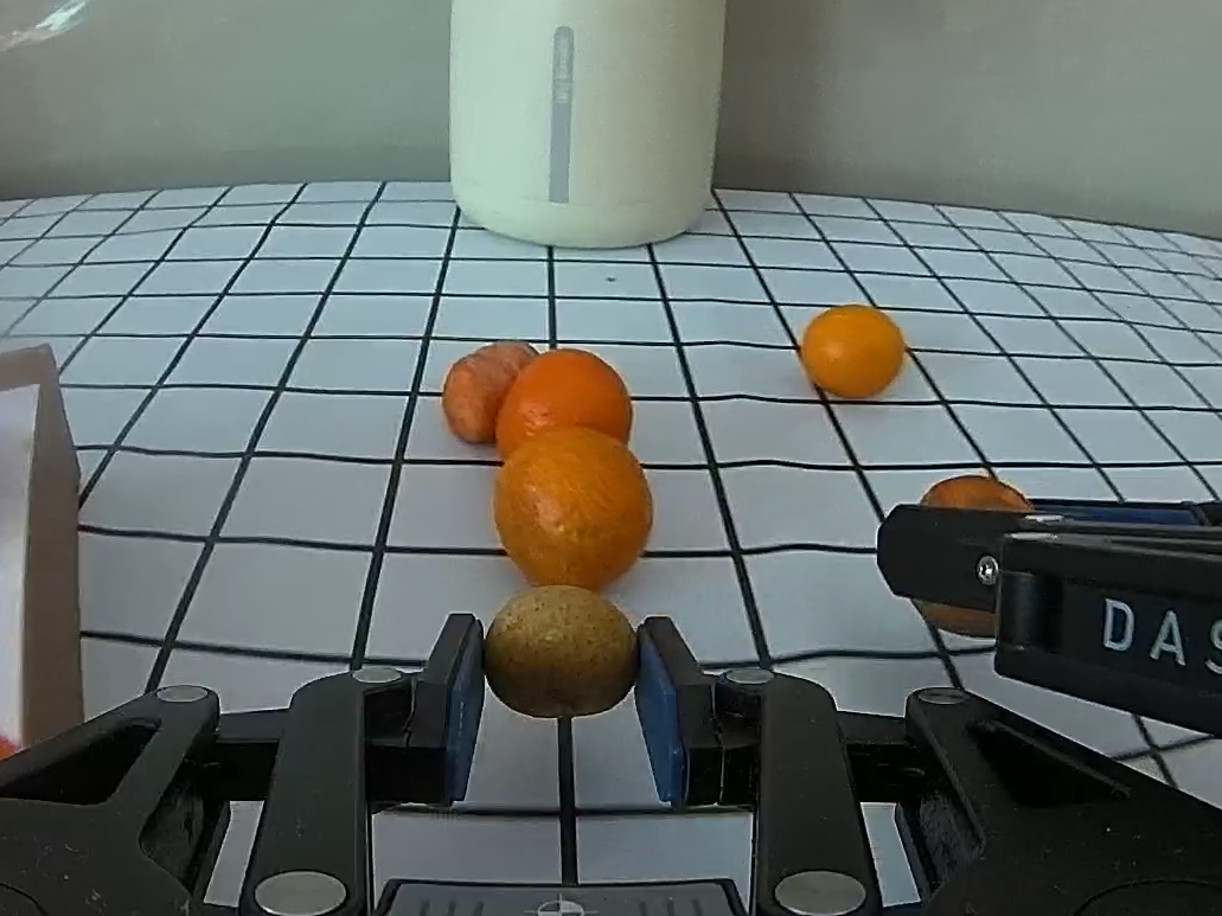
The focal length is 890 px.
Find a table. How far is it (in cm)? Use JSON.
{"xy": [1156, 366], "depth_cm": 33.7}
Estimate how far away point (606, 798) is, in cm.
16.6
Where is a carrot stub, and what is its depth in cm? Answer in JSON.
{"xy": [482, 390], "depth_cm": 26.0}
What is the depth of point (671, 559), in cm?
22.8
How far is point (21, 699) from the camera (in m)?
0.120
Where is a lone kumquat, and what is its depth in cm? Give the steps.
Location: (853, 351)
Opposite edges: (852, 305), (852, 401)
Size in pixels = 401 - 305 = 96 px
Physical size ≈ 3.3 cm
Distance from the camera = focal length · physical size / size in pixels = 890 · 3.3 / 96 = 30.6 cm
